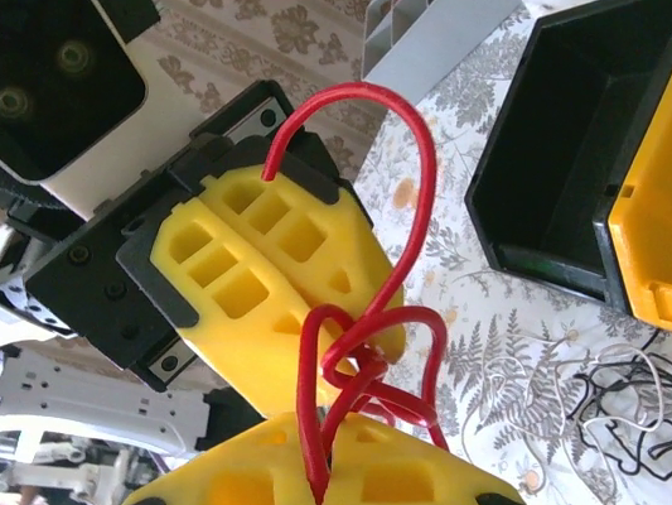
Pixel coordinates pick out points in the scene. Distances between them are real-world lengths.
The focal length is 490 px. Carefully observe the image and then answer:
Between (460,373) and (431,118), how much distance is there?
0.317 metres

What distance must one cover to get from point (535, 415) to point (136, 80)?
12.97 inches

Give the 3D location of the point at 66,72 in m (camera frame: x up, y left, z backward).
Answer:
(0.044, 0.067, -0.118)

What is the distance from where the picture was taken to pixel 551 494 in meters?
0.316

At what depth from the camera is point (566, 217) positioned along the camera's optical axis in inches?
14.65

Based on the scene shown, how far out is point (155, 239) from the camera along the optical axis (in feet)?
0.404

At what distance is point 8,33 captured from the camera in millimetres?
105

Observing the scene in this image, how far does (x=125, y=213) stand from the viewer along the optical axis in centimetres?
13.7

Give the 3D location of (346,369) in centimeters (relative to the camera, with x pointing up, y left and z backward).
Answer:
(-2.3, -0.2, -9.8)

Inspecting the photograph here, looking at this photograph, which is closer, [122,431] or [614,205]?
[614,205]

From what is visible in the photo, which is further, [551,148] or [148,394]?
[148,394]

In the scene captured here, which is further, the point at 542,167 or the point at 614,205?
the point at 542,167

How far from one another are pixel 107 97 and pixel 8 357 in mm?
396

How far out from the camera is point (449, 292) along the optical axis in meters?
0.465

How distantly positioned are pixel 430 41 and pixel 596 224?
0.363 meters

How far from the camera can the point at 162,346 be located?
6.51 inches

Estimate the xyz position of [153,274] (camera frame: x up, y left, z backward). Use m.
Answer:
(-0.005, 0.044, -0.117)

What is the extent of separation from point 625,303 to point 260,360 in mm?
247

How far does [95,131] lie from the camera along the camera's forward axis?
0.429 feet

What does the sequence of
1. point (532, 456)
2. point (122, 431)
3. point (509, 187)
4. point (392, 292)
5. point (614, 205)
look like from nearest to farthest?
point (392, 292)
point (614, 205)
point (532, 456)
point (509, 187)
point (122, 431)

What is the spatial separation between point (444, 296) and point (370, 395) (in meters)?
0.386

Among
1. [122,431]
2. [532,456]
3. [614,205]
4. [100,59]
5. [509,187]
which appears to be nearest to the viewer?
[100,59]

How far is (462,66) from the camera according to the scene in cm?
57.3
